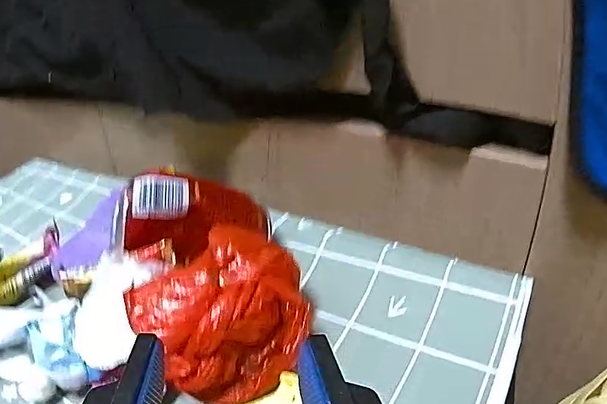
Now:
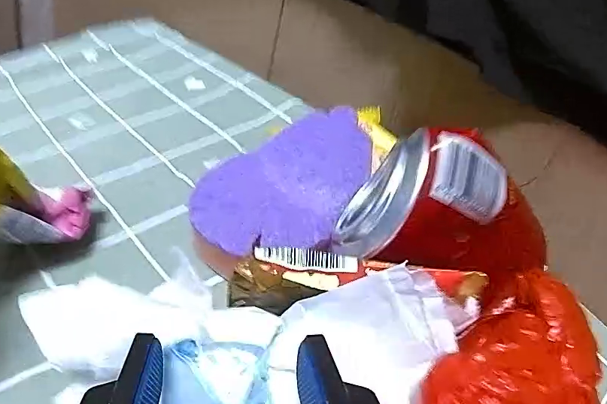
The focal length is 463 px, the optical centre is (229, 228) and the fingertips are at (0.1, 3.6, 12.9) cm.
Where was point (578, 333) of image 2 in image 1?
[249, 254]
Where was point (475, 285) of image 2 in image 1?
[169, 248]
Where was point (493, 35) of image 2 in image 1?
[198, 90]
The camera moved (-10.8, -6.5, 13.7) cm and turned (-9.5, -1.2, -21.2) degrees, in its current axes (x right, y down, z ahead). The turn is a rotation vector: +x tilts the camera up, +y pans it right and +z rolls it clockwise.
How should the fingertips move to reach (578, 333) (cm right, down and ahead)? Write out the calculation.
Match in image 1: (249, 254)
Lens distortion: too large to triangulate
Estimated depth ≈ 13.1 cm
Right of the camera ≈ 12.8 cm
Down from the camera ≈ 3.9 cm
Offset = (right, down, depth) − fingertips = (12.8, 3.9, 13.1) − (0.1, 3.6, 12.9) = (12.7, 0.3, 0.2) cm
Between the fingers? no
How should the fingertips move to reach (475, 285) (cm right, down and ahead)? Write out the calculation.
Match in image 1: (169, 248)
Lens distortion: too large to triangulate
Estimated depth ≈ 14.0 cm
Right of the camera ≈ 8.4 cm
Down from the camera ≈ 1.9 cm
Offset = (right, down, depth) − fingertips = (8.4, 1.9, 14.0) − (0.1, 3.6, 12.9) = (8.3, -1.7, 1.1) cm
Between the fingers? no
